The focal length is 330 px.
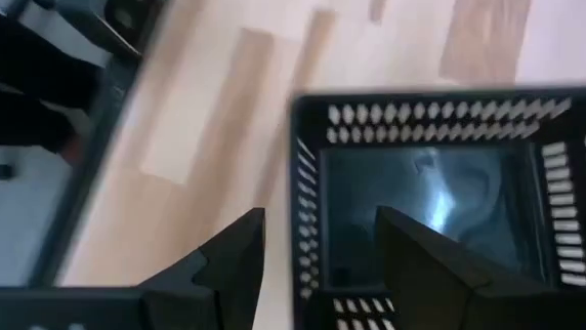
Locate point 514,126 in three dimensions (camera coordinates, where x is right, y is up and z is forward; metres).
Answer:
(0.127, 0.022, 0.190)

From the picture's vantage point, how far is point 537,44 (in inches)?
8.68

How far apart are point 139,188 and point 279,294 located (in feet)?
0.370

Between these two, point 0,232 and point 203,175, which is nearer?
point 203,175

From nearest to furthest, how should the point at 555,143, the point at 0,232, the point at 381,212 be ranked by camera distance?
the point at 381,212
the point at 555,143
the point at 0,232

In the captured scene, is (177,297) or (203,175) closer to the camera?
(177,297)

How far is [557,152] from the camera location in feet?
0.642

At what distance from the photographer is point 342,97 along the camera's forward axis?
0.533ft

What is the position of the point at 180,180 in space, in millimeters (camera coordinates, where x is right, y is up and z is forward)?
(-73, -10, 214)

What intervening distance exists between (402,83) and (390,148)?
0.147ft

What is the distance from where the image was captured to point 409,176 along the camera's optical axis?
208 millimetres

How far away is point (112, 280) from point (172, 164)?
8.1 centimetres

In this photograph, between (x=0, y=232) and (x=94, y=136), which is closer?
(x=94, y=136)

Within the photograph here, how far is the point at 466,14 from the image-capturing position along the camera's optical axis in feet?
0.744

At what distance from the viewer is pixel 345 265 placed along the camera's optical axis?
0.656 feet

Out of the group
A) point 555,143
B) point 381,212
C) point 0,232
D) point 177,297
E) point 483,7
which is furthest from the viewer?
point 0,232

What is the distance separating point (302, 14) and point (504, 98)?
140 mm

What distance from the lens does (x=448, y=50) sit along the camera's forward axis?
222 mm

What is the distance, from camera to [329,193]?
208 millimetres

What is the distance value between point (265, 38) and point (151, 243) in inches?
6.19

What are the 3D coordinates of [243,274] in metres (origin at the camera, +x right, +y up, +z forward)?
(-0.011, -0.025, 0.074)

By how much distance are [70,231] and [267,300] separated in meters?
0.136

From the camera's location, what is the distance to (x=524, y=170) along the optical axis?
0.673 ft
